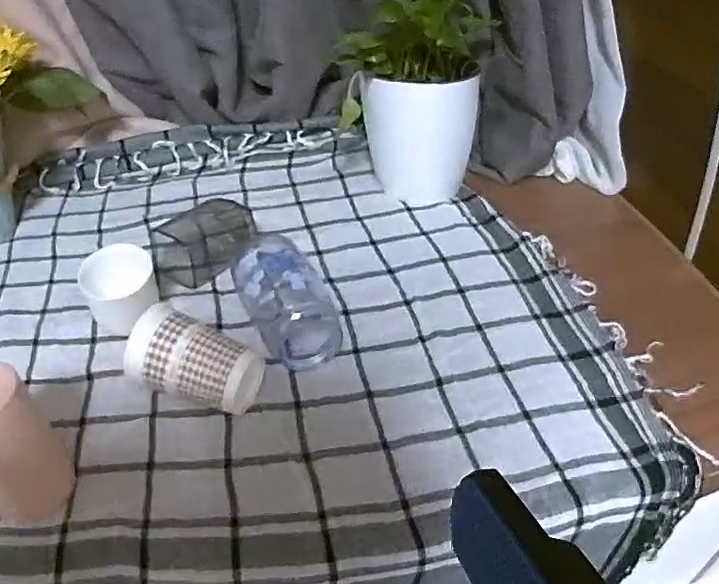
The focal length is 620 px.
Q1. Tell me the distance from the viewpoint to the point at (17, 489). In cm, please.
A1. Looks like 35.2 centimeters.

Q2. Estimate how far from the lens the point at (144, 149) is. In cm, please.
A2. Roughly 77.1 centimeters from the viewpoint.

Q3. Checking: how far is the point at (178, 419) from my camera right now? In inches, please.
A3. Depth: 17.8 inches.

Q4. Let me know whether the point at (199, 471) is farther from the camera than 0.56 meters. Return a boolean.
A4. false

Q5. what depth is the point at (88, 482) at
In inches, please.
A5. Approximately 15.8 inches.

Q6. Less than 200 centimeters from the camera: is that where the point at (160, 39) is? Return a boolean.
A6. true

